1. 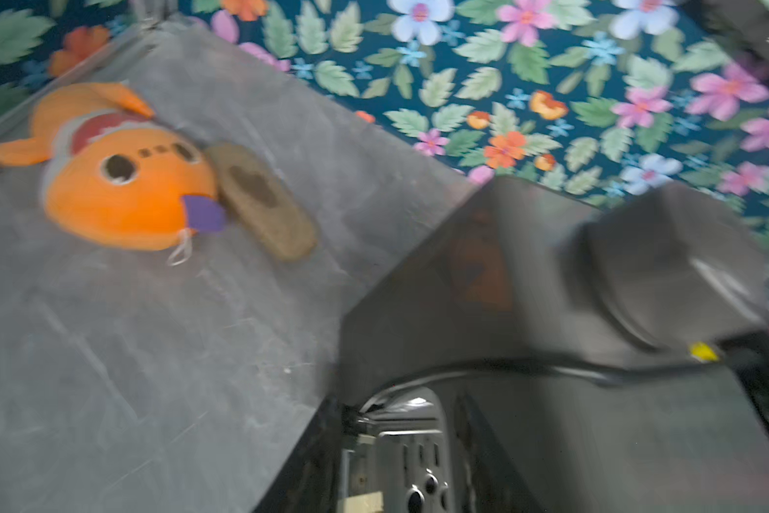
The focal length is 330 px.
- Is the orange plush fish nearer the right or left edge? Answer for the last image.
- left
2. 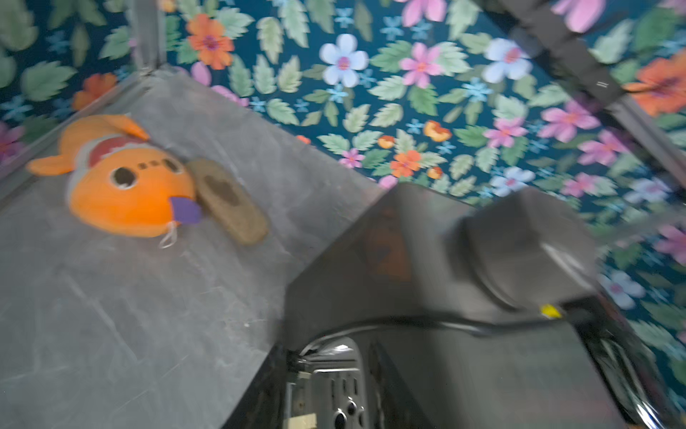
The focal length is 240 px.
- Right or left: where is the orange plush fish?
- left
